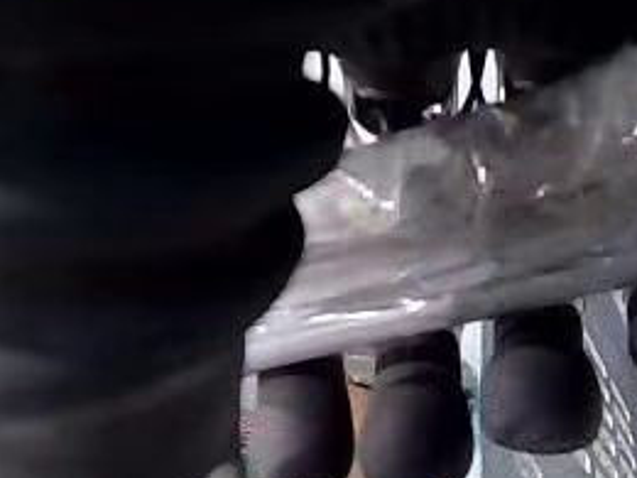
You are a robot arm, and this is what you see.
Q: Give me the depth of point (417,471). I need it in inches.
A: Looks like 4.6 inches.
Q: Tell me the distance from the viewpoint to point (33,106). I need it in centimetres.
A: About 5.0 centimetres.
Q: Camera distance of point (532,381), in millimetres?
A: The depth is 114 millimetres.
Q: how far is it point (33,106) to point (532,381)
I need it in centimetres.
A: Approximately 8.7 centimetres.
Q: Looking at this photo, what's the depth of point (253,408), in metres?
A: I'd say 0.121 metres.
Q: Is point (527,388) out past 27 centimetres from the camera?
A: No
